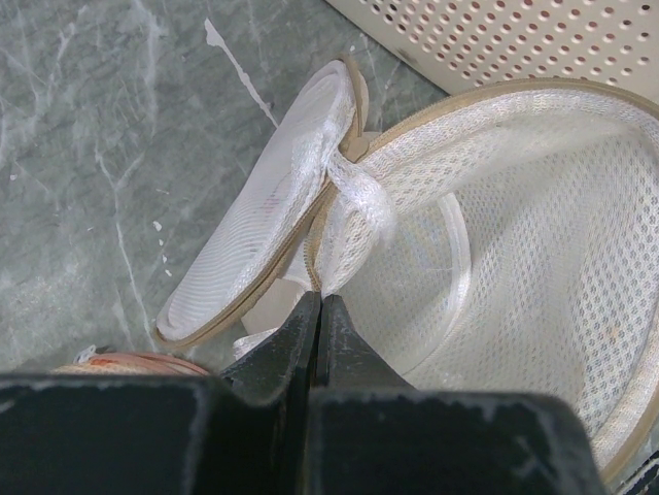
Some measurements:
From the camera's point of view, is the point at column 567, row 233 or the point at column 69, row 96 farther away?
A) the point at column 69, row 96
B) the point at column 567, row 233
A
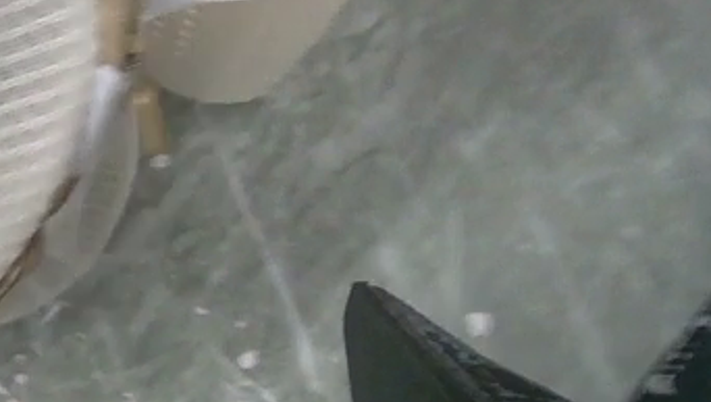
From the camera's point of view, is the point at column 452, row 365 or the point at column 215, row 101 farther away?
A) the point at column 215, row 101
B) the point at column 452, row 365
A
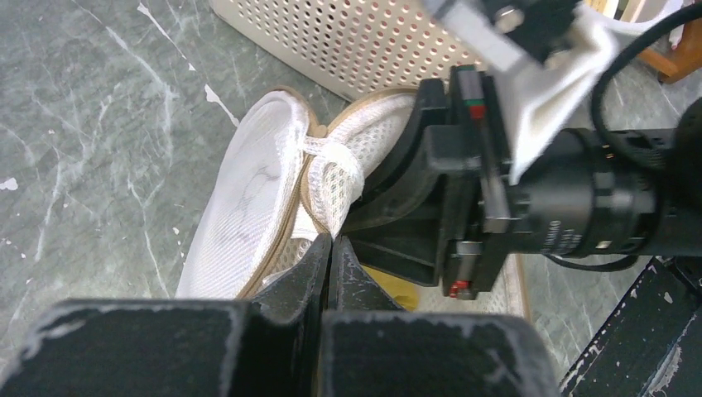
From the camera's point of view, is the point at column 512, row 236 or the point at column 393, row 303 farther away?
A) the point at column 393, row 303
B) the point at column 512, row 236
B
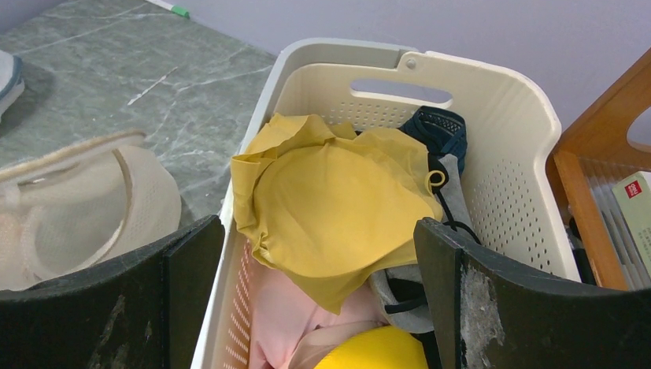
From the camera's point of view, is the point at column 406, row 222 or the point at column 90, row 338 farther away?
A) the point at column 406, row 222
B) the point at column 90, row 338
A
